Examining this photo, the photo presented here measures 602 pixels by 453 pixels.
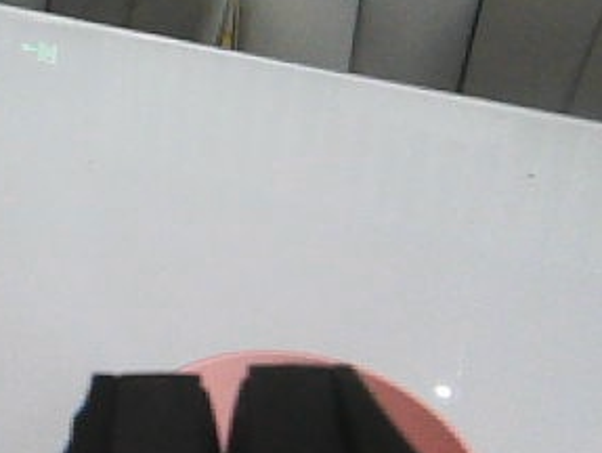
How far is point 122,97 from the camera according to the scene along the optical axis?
0.788m

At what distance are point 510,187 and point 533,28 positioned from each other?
408 millimetres

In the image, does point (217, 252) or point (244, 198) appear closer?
point (217, 252)

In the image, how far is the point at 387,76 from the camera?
1.134m

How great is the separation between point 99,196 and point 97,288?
0.348 ft

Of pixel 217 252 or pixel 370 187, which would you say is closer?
pixel 217 252

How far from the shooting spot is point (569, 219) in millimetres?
707

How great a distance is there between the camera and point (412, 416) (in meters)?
0.418

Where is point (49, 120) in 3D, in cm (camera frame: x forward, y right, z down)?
(73.8, -18.4, -7.7)

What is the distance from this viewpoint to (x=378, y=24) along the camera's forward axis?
1119 millimetres

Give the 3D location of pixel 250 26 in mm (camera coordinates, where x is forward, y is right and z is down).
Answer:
(1064, -52, -210)

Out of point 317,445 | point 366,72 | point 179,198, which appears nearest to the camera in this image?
point 317,445

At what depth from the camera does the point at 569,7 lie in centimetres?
106.8

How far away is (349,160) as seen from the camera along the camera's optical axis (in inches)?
29.24

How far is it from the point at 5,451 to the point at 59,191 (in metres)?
0.238

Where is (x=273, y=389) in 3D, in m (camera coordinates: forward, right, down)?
(0.110, -0.003, 0.017)

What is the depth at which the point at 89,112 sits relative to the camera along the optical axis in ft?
2.484

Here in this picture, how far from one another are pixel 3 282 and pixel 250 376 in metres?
0.464

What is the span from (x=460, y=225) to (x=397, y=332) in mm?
137

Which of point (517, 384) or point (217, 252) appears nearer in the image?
point (517, 384)

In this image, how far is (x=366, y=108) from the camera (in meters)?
0.830

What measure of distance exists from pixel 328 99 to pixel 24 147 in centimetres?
26.2

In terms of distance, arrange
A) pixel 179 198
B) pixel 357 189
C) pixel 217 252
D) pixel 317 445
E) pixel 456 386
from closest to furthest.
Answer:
1. pixel 317 445
2. pixel 456 386
3. pixel 217 252
4. pixel 179 198
5. pixel 357 189
